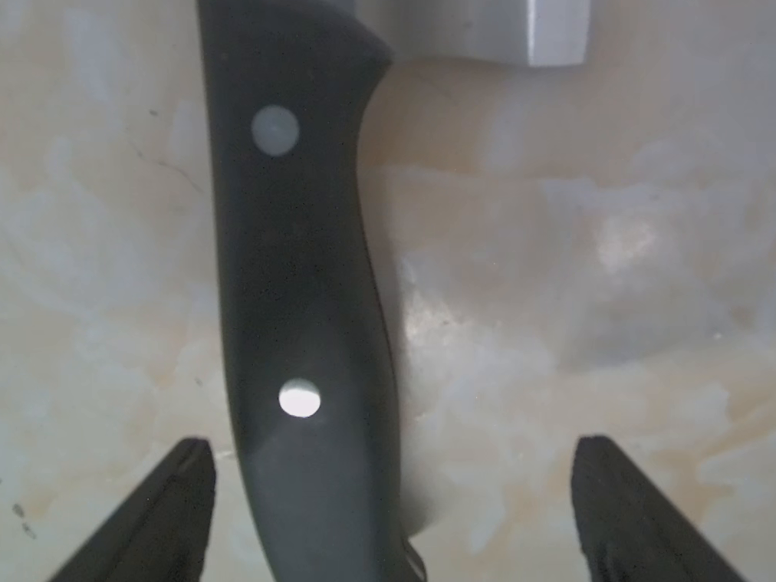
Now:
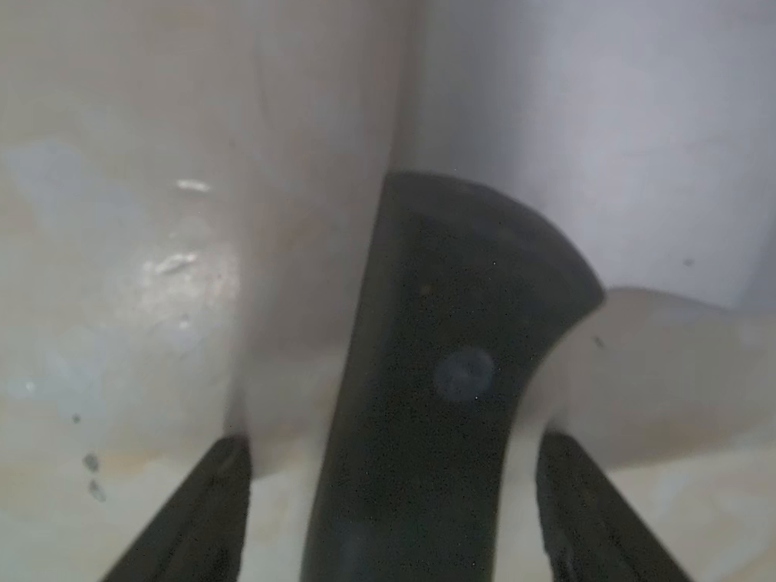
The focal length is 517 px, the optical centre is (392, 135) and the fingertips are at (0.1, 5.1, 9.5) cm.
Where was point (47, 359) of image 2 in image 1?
out of view
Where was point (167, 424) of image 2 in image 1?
[51, 475]
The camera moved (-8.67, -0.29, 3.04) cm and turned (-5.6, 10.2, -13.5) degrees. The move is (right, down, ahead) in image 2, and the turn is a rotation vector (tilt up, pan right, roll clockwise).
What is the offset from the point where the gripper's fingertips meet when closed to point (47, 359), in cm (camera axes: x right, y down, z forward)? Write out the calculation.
Match in image 1: out of view, so can't triangulate
Estimated depth ≈ 8.4 cm
Right of the camera ≈ -5.6 cm
Down from the camera ≈ 3.4 cm
From the fingertips = (right, down, depth) - fingertips = (-5.6, 3.4, 8.4) - (0.1, 5.1, 9.5) = (-5.7, -1.7, -1.1) cm
Between the fingers? no
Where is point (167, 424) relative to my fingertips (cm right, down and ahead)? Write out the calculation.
Match in image 1: (51, 475)
Lens distortion: small
Without the rotation = (51, 475) rotated by (5.6, -10.2, 13.5) degrees = (-152, 347)
Parallax in x = -152 - 167 = -319 px
Pixels from centre = -152 - 392 = -544 px
Depth = (focal length · move right - pixels from centre · move ahead) / parallax = (517 · (-8.67) - (-544) · 3.04) / (-319) = (-4482.39 - (-1653.76)) / (-319) = -2828.63 / (-319) = 8.9 cm
Right of the camera ≈ -3.9 cm
Down from the camera ≈ 4.6 cm
From the fingertips = (right, down, depth) - fingertips = (-3.9, 4.6, 8.9) - (0.1, 5.1, 9.5) = (-4.0, -0.5, -0.6) cm
Between the fingers? maybe
